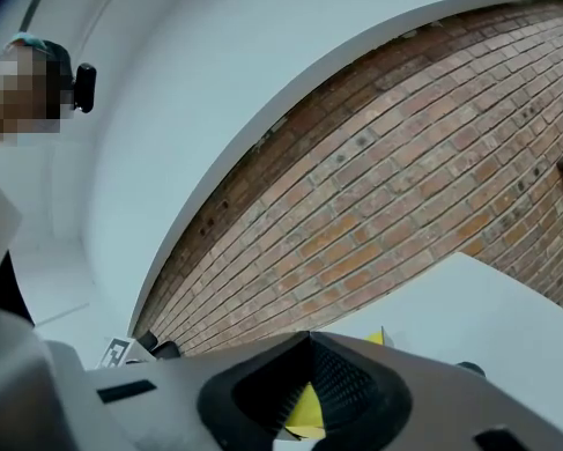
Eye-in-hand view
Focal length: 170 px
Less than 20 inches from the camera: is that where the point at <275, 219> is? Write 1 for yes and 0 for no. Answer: 0
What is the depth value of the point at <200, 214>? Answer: approx. 78.0 centimeters
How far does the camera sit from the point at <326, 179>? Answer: approx. 52.4 centimeters
